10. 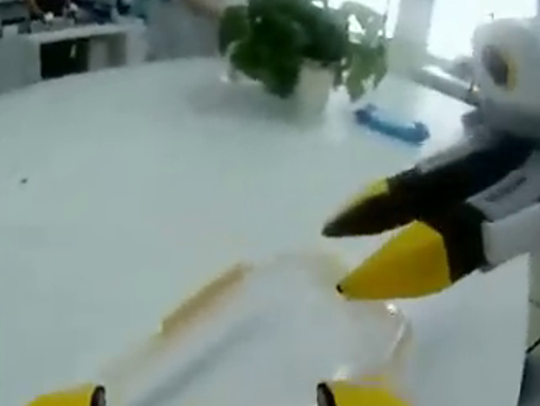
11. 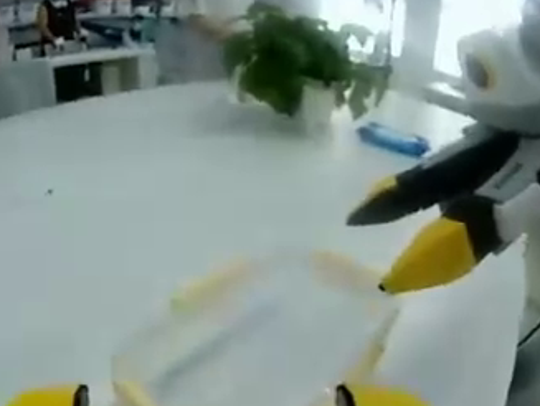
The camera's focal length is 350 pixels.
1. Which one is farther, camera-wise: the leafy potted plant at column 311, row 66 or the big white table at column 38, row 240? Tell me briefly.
The leafy potted plant.
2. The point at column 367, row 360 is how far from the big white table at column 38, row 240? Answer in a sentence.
I get 36.4 cm.
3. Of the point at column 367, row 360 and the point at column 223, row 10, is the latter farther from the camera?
yes
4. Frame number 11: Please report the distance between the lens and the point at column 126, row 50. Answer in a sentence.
Its depth is about 275.8 cm.
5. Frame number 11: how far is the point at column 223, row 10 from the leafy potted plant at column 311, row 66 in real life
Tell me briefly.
Around 91.7 cm.
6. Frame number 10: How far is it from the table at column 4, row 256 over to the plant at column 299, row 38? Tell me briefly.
59.5 cm
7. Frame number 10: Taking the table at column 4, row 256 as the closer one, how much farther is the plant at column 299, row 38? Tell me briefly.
Close to 35.1 cm.
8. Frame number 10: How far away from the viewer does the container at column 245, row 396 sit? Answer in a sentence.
The depth is 20.8 cm.
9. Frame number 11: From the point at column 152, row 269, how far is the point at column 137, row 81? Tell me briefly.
roughly 293.4 cm
